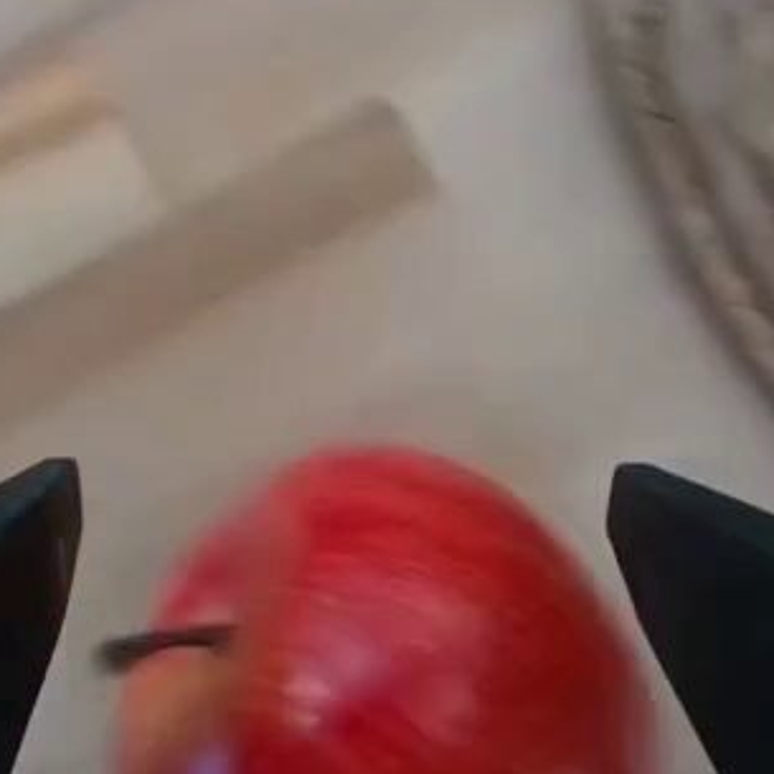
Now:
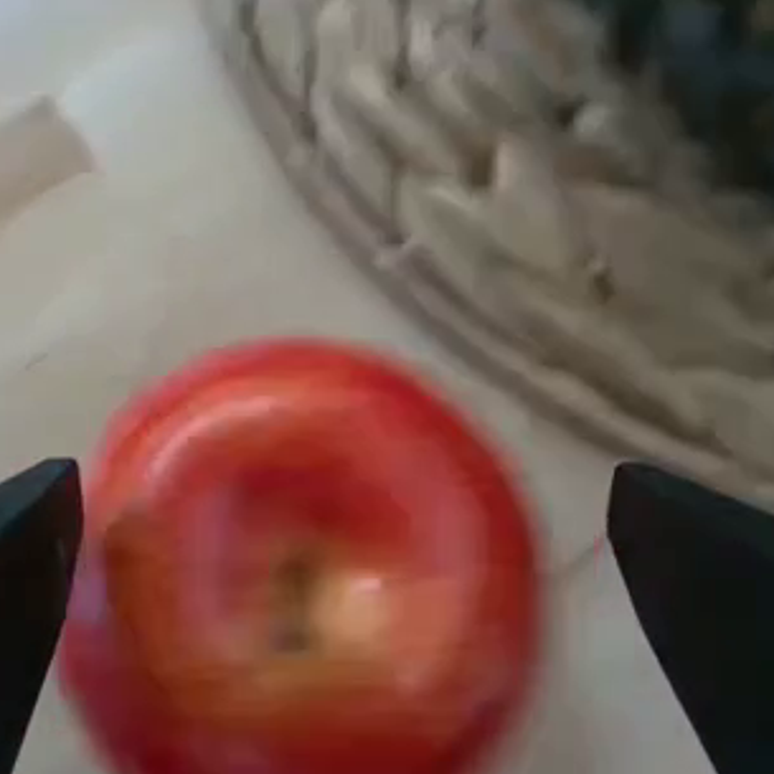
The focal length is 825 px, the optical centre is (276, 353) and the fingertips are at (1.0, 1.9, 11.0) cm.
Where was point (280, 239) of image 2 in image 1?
[649, 319]
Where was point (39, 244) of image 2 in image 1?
[367, 282]
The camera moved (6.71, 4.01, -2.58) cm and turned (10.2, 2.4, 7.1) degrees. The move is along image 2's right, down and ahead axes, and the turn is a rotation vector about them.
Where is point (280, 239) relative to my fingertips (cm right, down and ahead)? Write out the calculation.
Match in image 1: (649, 319)
Lens distortion: small
With the camera's turn undone = (649, 319) rotated by (-10.2, -2.4, -7.1) degrees = (612, 422)
Parallax in x = 612 - 280 = 332 px
Pixels from centre = 612 - 276 = 336 px
Depth = (focal length * move right - pixels from centre * move ahead) / parallax = (825 * 6.71 - 336 * (-2.58)) / 332 = (5535.75 - (-866.88)) / 332 = 6402.63 / 332 = 19.3 cm
Right of the camera = (x - centre x) * depth / focal length = (280 - 276) * 19.3 / 825 = 0.1 cm
Down from the camera = (y - centre y) * depth / focal length = (239 - 353) * 19.3 / 825 = -2.7 cm
Offset = (right, down, depth) - fingertips = (0.1, -2.7, 19.3) - (1.0, 1.9, 11.0) = (-0.9, -4.6, 8.3) cm
Is that point where the fingertips would close? no
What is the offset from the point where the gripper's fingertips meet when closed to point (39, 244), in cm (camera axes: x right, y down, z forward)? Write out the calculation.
Match in image 1: (367, 282)
Lens distortion: small
With the camera's turn undone = (367, 282) rotated by (-10.2, -2.4, -7.1) degrees = (332, 420)
Parallax in x = 332 - 39 = 293 px
Pixels from centre = 332 - 276 = 56 px
Depth = (focal length * move right - pixels from centre * move ahead) / parallax = (825 * 6.71 - 56 * (-2.58)) / 293 = (5535.75 - (-144.48)) / 293 = 5680.23 / 293 = 19.4 cm
Right of the camera = (x - centre x) * depth / focal length = (39 - 276) * 19.4 / 825 = -5.6 cm
Down from the camera = (y - centre y) * depth / focal length = (244 - 353) * 19.4 / 825 = -2.6 cm
Offset = (right, down, depth) - fingertips = (-5.6, -2.6, 19.4) - (1.0, 1.9, 11.0) = (-6.6, -4.5, 8.4) cm
Is that point where the fingertips would close? no
